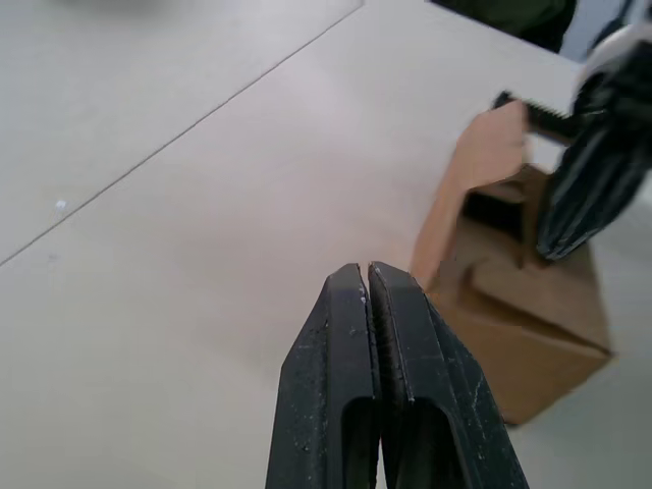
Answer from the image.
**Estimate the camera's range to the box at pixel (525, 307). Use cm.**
about 14.2 cm

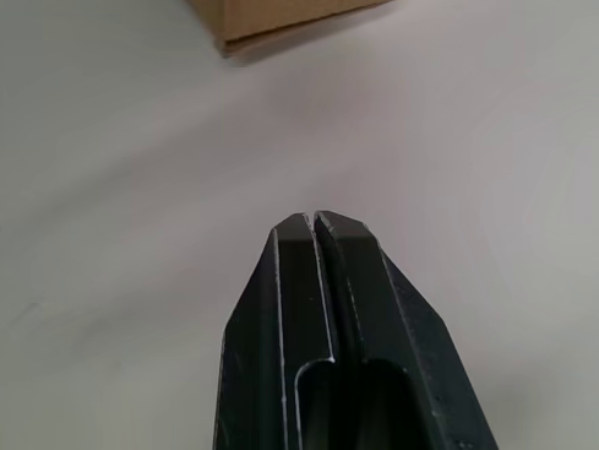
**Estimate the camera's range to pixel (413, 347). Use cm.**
about 6.3 cm

